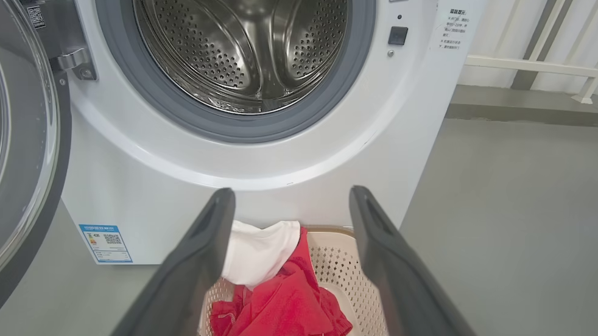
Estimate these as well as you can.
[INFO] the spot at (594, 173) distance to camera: 101.9 centimeters
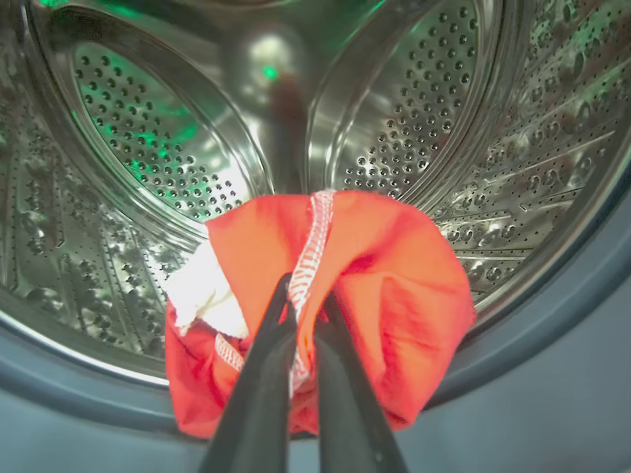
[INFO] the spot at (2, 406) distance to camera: 13.3 centimeters
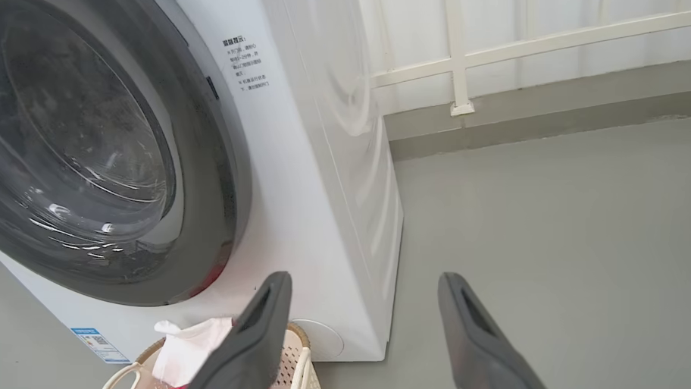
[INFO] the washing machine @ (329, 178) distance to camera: 44.0 centimeters
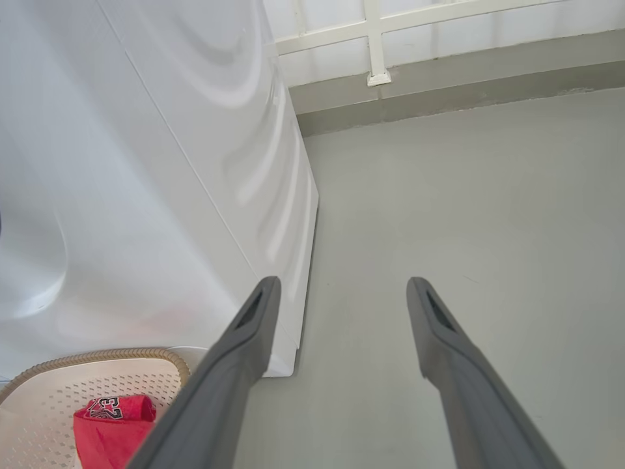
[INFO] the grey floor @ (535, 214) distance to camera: 56.6 centimeters
